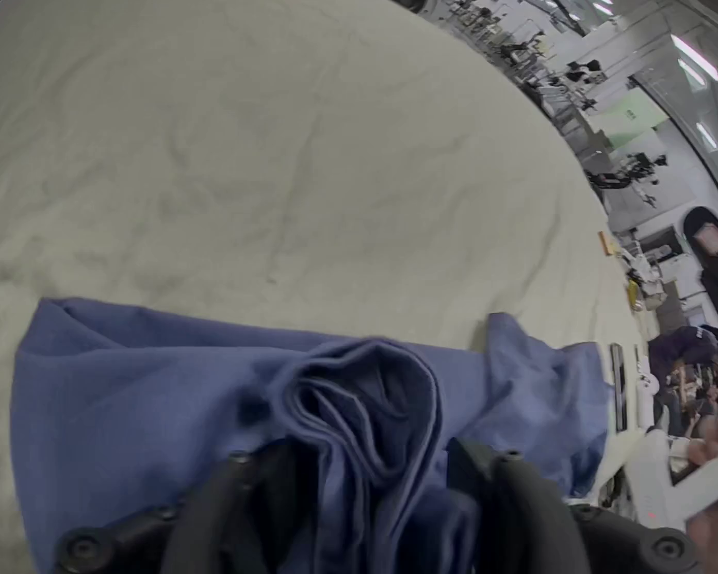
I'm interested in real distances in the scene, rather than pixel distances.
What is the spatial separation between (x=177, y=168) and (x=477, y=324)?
0.692 feet

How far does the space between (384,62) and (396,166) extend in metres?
0.18

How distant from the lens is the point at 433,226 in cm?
20.6

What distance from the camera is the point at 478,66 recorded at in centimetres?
55.3

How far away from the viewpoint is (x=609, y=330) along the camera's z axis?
15.11 inches

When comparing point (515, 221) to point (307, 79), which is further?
point (515, 221)

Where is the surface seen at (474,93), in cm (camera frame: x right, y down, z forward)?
(18.7, -33.3, 40.1)

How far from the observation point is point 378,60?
0.27 meters

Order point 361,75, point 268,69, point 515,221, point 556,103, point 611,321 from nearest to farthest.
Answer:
point 268,69, point 361,75, point 515,221, point 611,321, point 556,103

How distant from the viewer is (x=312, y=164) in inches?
6.69

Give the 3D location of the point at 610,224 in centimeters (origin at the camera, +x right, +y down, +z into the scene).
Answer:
(398.6, -111.8, 347.1)

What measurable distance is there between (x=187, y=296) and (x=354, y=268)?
0.09 meters

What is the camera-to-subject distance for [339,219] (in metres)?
0.17

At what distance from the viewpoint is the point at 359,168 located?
0.19 metres

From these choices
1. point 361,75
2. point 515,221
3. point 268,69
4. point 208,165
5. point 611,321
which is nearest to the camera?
point 208,165

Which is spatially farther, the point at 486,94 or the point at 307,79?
the point at 486,94

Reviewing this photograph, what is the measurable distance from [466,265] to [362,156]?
11.0 cm

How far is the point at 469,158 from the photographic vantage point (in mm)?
279

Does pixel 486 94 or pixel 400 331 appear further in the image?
pixel 486 94

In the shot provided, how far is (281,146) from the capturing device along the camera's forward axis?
16.3 cm

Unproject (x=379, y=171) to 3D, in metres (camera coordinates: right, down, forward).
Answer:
(0.014, -0.082, 0.198)

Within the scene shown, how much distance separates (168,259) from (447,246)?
17.8 cm

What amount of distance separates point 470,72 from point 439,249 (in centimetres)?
51.6
